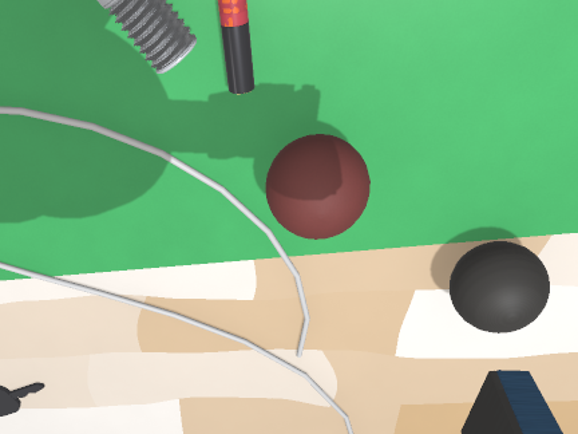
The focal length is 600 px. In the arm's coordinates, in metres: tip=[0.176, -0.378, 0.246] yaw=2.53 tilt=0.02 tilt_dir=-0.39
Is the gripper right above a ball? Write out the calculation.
Ball: pixel (317, 186)
Spot straight below the gripper: (242, 82)
Gap right in the picture ≈ 0.030 m
Gap up in the picture ≈ -0.028 m
Picture right, in the arm's axes = (cos(yaw), sin(yaw)) = (cos(2.53), sin(2.53)) = (-0.819, 0.574)
Picture up, in the arm's axes = (-sin(yaw), cos(yaw)) = (-0.574, -0.819)
Move = gap right * picture right + gap up * picture up = 0.030 * (-0.819, 0.574) + (-0.028) * (-0.574, -0.819) = (-0.008, 0.040) m
New position = tip + move = (0.176, -0.378) + (-0.008, 0.040) = (0.168, -0.338) m
Length of the move = sqrt((-0.008)^2 + 0.040^2) = 0.041 m
Lined up (within 0.02 m)? 0.041 >= 0.02, so no
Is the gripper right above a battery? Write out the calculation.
Battery: pixel (236, 32)
Spot straight below the gripper: (242, 82)
Gap right in the picture ≈ -0.003 m
Gap up in the picture ≈ 0.019 m
Picture right, in the arm's axes = (cos(yaw), sin(yaw)) = (cos(2.53), sin(2.53)) = (-0.819, 0.574)
Picture up, in the arm's axes = (-sin(yaw), cos(yaw)) = (-0.574, -0.819)
Move = gap right * picture right + gap up * picture up = -0.003 * (-0.819, 0.574) + 0.019 * (-0.574, -0.819) = (-0.008, -0.017) m
New position = tip + move = (0.176, -0.378) + (-0.008, -0.017) = (0.168, -0.395) m
Length of the move = sqrt((-0.008)^2 + (-0.017)^2) = 0.019 m
Lined up (within 0.02 m)? 0.019 < 0.02, so yes
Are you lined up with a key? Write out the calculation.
Key: pixel (4, 398)
Spot straight below the gripper: (242, 82)
Gap right in the picture ≈ -0.142 m
Gap up in the picture ≈ -0.212 m
Picture right, in the arm's axes = (cos(yaw), sin(yaw)) = (cos(2.53), sin(2.53)) = (-0.819, 0.574)
Picture up, in the arm's axes = (-sin(yaw), cos(yaw)) = (-0.574, -0.819)
Move = gap right * picture right + gap up * picture up = -0.142 * (-0.819, 0.574) + (-0.212) * (-0.574, -0.819) = (0.238, 0.092) m
New position = tip + move = (0.176, -0.378) + (0.238, 0.092) = (0.414, -0.286) m
Length of the move = sqrt(0.238^2 + 0.092^2) = 0.255 m
Lined up (within 0.02 m)? 0.255 >= 0.02, so no
